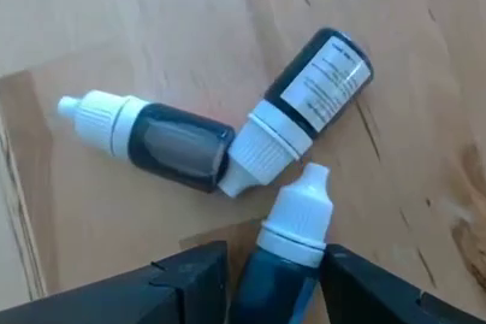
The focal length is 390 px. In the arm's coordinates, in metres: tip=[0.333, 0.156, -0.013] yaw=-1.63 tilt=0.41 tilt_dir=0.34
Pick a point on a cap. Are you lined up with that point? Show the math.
Cap: at (296, 225)
Going straight down, the gripper lands at: (282, 257)
Gap right in the picture ≈ 0.003 m
Gap up in the picture ≈ 0.009 m
Picture right, in the arm's axes = (cos(yaw), sin(yaw)) = (cos(-1.63), sin(-1.63)) = (-0.059, -0.998)
Picture up, in the arm's axes = (-sin(yaw), cos(yaw)) = (0.998, -0.059)
Move = gap right × picture right + gap up × picture up = 0.003 × (-0.059, -0.998) + 0.009 × (0.998, -0.059) = (0.009, -0.004) m
Goal = tip + move = (0.333, 0.156) + (0.009, -0.004) = (0.342, 0.152) m
Length of the move = √(0.009² + (-0.004)²) = 0.010 m
Lined up (within 0.02 m)? 0.010 < 0.02, so yes
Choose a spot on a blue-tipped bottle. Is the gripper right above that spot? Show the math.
Blue-tipped bottle: at (279, 275)
Going straight down, the gripper lands at: (282, 257)
Gap right in the picture ≈ 0.000 m
Gap up in the picture ≈ -0.003 m
Picture right, in the arm's axes = (cos(yaw), sin(yaw)) = (cos(-1.63), sin(-1.63)) = (-0.059, -0.998)
Picture up, in the arm's axes = (-sin(yaw), cos(yaw)) = (0.998, -0.059)
Move = gap right × picture right + gap up × picture up = 0.000 × (-0.059, -0.998) + (-0.003) × (0.998, -0.059) = (-0.003, 0.000) m
Goal = tip + move = (0.333, 0.156) + (-0.003, 0.000) = (0.330, 0.156) m
Length of the move = √((-0.003)² + 0.000²) = 0.003 m
Lined up (within 0.02 m)? 0.003 < 0.02, so yes
